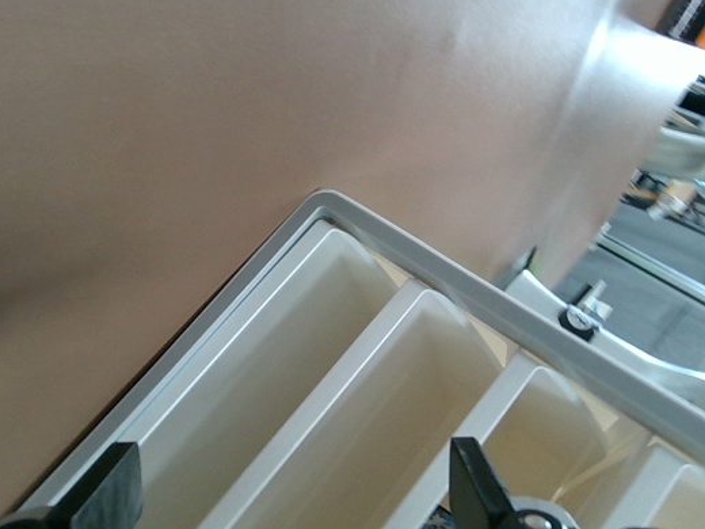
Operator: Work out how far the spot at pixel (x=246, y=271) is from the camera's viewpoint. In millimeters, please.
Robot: It's 297 mm away.
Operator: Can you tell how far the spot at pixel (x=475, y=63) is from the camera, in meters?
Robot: That's 0.382 m.
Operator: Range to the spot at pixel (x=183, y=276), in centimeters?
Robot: 26.9 cm from the camera.
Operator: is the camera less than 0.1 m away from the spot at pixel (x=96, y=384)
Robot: No
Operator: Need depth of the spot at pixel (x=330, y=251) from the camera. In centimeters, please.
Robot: Looks like 31.5 cm.
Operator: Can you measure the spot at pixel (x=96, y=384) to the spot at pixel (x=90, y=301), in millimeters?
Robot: It's about 57 mm.
